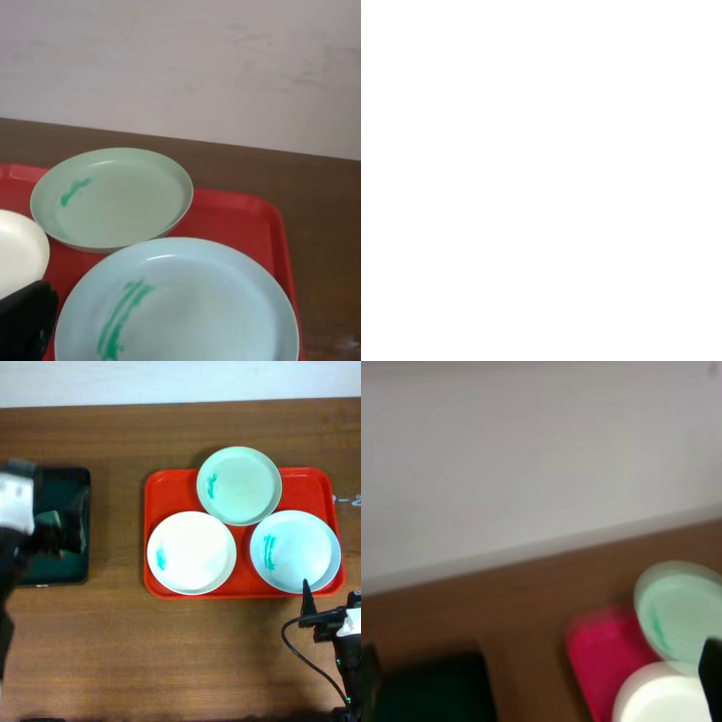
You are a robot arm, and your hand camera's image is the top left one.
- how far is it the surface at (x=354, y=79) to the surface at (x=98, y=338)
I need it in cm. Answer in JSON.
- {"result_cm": 52.4}
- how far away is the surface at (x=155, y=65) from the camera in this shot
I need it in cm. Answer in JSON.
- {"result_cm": 56.6}
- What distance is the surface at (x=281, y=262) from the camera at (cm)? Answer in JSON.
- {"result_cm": 32.3}
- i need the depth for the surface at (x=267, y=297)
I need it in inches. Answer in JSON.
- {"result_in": 11.2}
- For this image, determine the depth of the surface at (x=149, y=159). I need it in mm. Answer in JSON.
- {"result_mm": 471}
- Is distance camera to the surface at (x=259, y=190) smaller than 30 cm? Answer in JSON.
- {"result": false}
